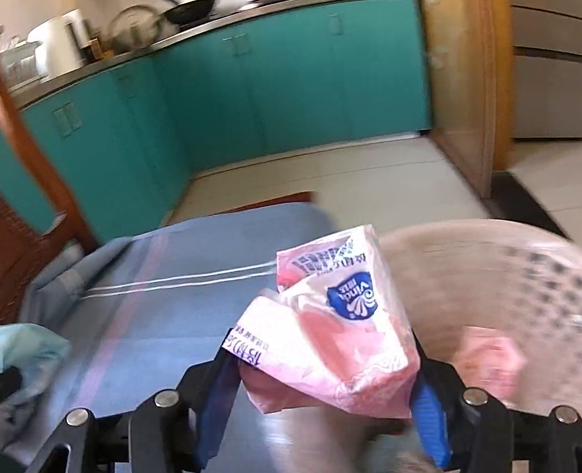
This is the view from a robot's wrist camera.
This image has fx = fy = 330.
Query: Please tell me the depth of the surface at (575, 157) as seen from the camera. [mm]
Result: about 1140 millimetres
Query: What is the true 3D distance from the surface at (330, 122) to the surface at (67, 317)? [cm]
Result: about 144.2 centimetres
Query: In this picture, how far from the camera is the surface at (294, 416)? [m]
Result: about 0.164 metres
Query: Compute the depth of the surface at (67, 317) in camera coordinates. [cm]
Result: about 38.4 centimetres
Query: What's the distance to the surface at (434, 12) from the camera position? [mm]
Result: about 1041 millimetres
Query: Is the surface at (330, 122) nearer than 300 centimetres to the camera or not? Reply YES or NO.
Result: YES
